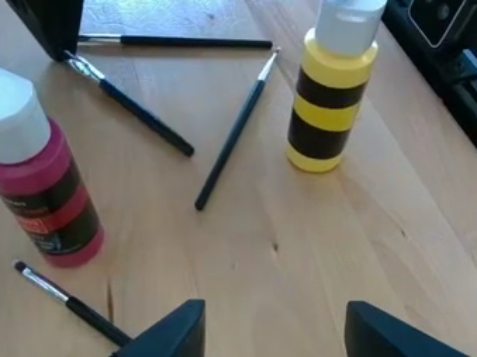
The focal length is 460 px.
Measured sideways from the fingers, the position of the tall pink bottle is 3.3 inches left.
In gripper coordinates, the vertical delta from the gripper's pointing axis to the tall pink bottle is 1.2 inches up.
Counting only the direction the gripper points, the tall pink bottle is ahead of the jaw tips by 2.6 inches.
